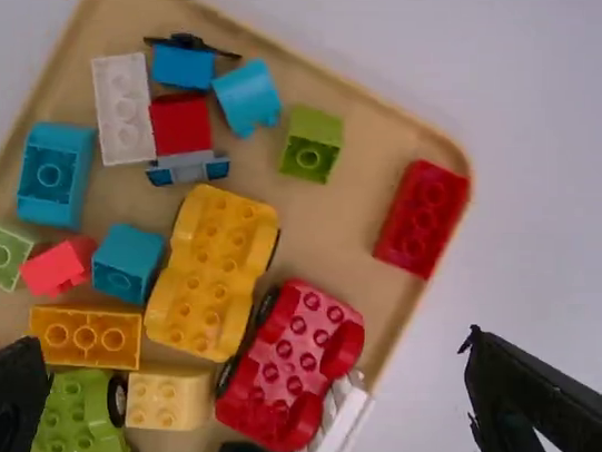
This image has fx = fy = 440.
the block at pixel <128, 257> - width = 1.4 inches.
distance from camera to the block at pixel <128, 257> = 9.6 inches.
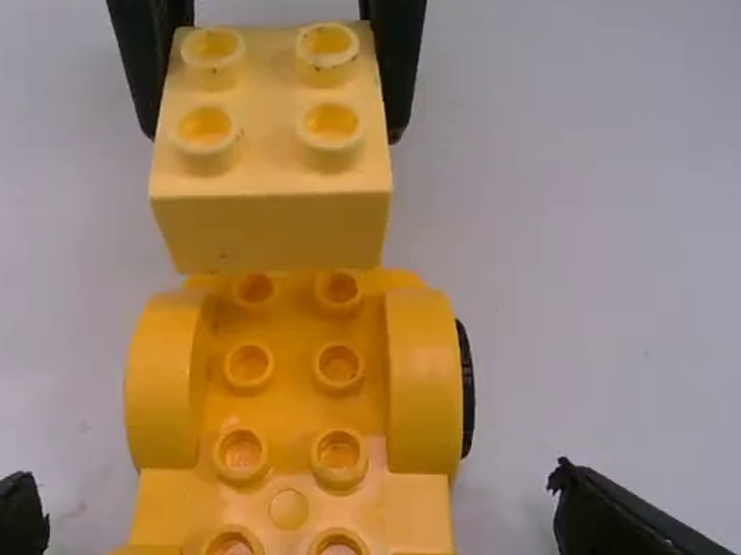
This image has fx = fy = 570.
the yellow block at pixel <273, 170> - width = 1.2 inches.
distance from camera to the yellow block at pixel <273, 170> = 2.9 inches.
